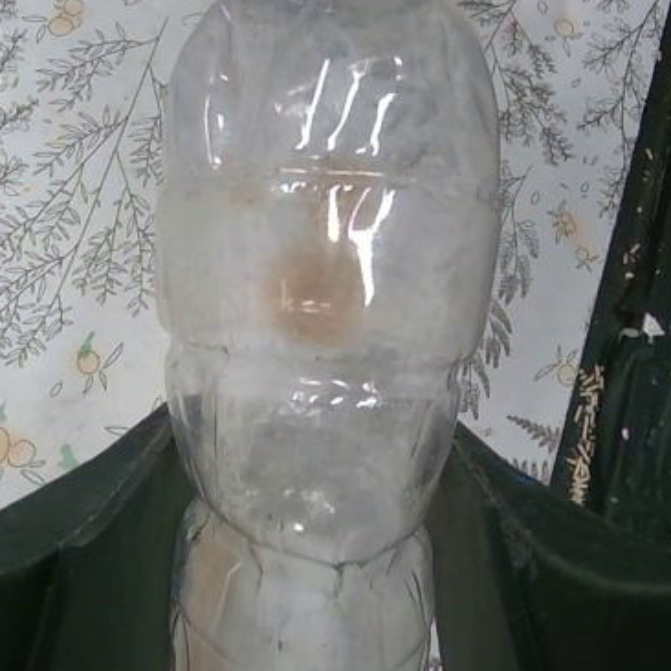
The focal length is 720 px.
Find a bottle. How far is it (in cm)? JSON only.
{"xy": [332, 160], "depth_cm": 9.6}
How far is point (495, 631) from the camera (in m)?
0.080
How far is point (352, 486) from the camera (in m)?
0.096
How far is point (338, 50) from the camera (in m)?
0.101
